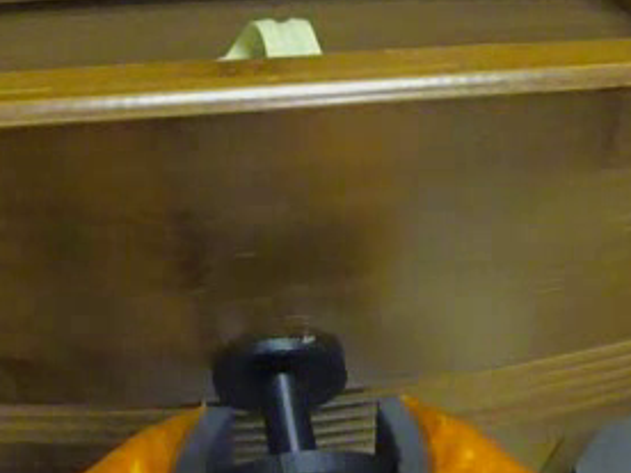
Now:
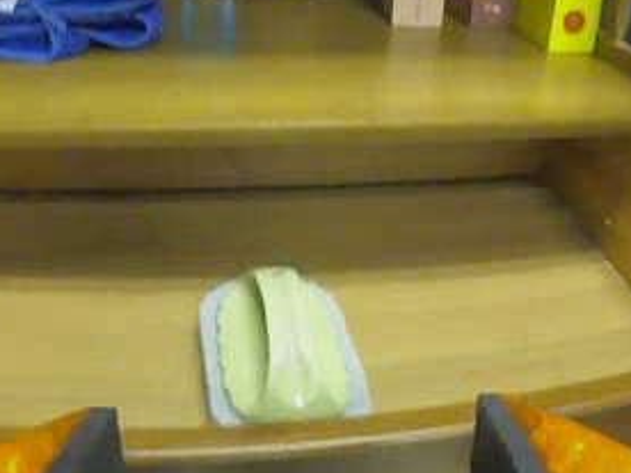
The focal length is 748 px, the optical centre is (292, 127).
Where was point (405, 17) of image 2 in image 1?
out of view
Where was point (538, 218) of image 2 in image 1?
[595, 17]
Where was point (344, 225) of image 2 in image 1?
[367, 17]
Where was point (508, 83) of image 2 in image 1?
out of view
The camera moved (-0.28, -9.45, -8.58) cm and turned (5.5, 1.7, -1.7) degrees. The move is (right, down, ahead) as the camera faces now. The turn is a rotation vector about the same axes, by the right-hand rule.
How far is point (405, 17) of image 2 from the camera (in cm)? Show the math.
Match in image 1: out of view, so can't triangulate
Depth by eye ≈ 53.9 cm
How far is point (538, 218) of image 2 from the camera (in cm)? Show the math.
Match in image 1: (595, 17)
Lens distortion: too large to triangulate
Depth by eye ≈ 49.9 cm
